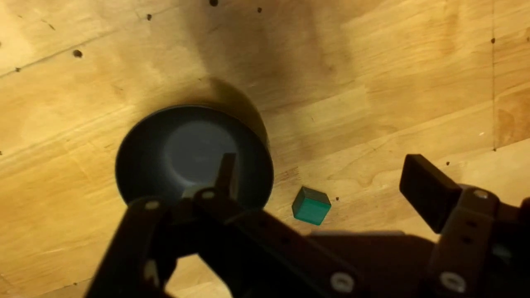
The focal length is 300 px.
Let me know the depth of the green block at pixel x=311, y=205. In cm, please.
about 39.9 centimetres
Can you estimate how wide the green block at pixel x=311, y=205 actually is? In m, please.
about 0.046 metres
